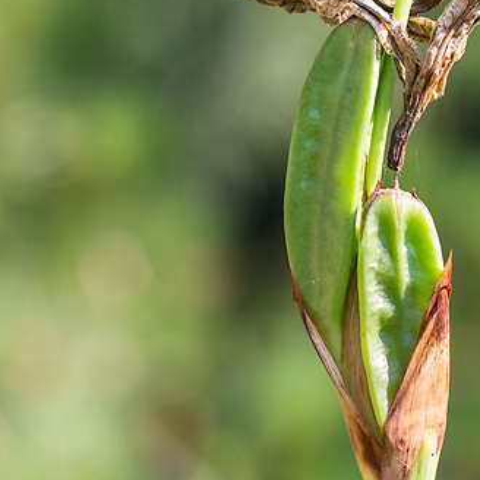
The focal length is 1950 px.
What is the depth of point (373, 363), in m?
0.232
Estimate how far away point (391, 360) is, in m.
0.233
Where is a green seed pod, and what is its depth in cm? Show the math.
Position in the image: (331, 174)
Edge pixels: (334, 359), (346, 22)
Span in the image = √((346 − 334)² + (359 − 22)²) = 337 px
Actual span ≈ 3.9 cm
Distance = focal length × actual span ÷ span in the image = 1950 × 3.9 ÷ 337 = 22.6 cm
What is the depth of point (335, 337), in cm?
23.1
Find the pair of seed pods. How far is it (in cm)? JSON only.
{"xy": [363, 264], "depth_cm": 22.7}
